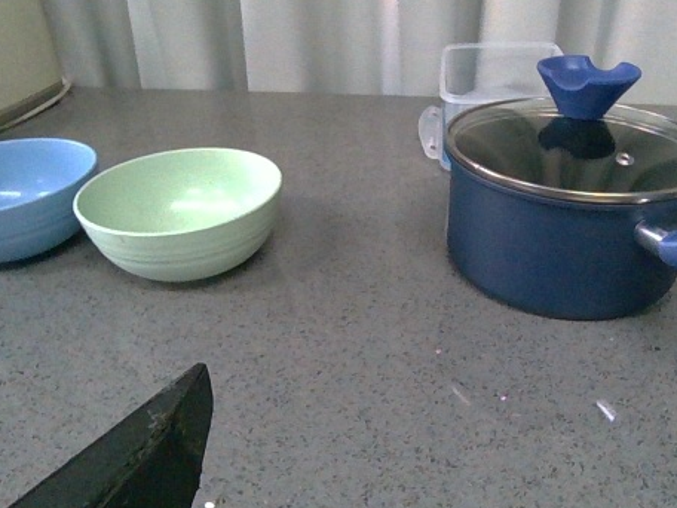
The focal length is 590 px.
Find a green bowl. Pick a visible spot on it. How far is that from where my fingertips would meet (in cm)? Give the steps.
Where the fingertips would meet: pixel (441, 380), depth ≈ 10.0 cm
Green bowl: pixel (181, 214), depth ≈ 45.6 cm
Forward = object depth − fingertip depth = 45.6 − 10.0 = 35.6 cm
Right of the fingertips ≈ -17.3 cm
Down from the fingertips ≈ -4.8 cm
Straight-line distance = √(forward² + right² + down²) = √(35.6² + (-17.3)² + (-4.8)²) = 39.9 cm
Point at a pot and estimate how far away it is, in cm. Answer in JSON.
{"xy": [575, 225], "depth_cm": 32.4}
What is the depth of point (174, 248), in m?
0.352
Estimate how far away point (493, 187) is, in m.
0.339
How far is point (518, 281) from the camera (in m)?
0.360
